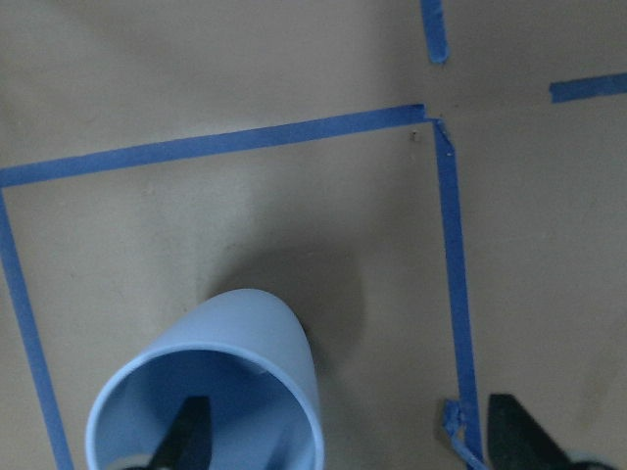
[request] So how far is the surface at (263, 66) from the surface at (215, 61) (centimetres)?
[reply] Approx. 2.4 cm.
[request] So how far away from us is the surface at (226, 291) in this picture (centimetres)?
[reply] Approx. 24.7 cm.
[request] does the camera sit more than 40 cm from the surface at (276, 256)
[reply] No.
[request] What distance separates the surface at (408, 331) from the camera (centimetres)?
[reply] Approx. 25.0 cm.
